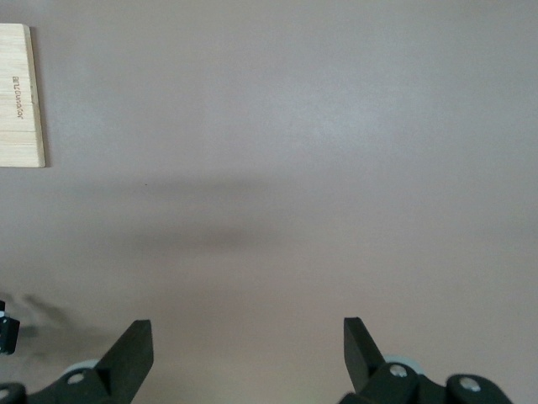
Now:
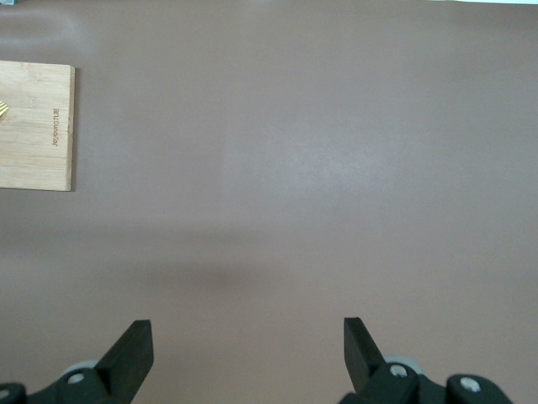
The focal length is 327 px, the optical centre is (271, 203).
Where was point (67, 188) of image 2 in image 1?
[41, 163]
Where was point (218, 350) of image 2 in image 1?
[214, 320]
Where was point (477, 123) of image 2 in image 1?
[488, 68]
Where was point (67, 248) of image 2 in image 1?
[51, 226]
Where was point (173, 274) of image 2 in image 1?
[162, 248]
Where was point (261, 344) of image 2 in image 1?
[257, 313]
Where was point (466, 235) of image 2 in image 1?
[471, 195]
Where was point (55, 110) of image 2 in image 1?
[15, 78]
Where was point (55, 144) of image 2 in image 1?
[20, 116]
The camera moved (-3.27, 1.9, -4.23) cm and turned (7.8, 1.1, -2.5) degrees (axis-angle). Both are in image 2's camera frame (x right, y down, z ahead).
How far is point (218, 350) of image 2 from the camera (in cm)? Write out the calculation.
Same point in image 1: (214, 320)
Lens distortion: small
With the camera's turn undone = (214, 320) rotated by (-7.8, -1.1, 2.5) degrees = (197, 371)
Disparity in x = 197 - 218 = -21 px
Pixels from centre = 197 - 271 = -74 px
Depth = (focal length * move right - pixels from centre * move ahead) / disparity = (327 * (-3.27) - (-74) * (-4.23)) / (-21) = (-1069.29 - 313.02) / (-21) = -1382.31 / (-21) = 65.8 cm
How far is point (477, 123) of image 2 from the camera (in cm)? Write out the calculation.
Same point in image 1: (488, 68)
Lens distortion: small
With the camera's turn undone = (488, 68) rotated by (-7.8, -1.1, 2.5) degrees = (475, 128)
Disparity in y = 128 - 123 = 5 px, too small to triangulate
Depth ~ 62.0 cm
